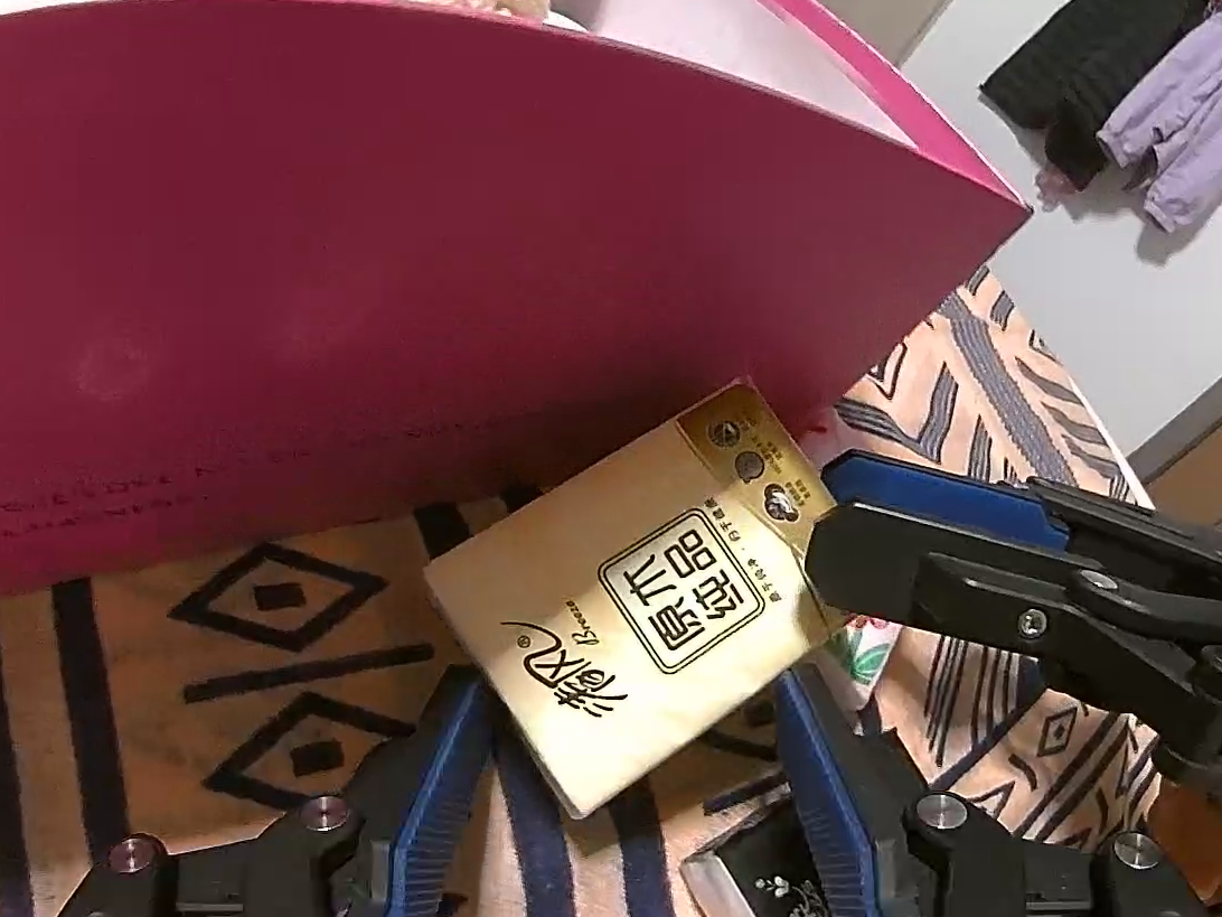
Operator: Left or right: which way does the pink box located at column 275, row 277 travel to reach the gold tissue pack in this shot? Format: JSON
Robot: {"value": "right"}
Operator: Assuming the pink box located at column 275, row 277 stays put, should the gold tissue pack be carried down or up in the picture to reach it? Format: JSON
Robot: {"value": "up"}
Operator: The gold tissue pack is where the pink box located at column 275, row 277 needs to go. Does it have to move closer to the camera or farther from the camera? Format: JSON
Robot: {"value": "farther"}
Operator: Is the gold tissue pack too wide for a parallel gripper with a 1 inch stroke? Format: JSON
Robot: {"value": true}
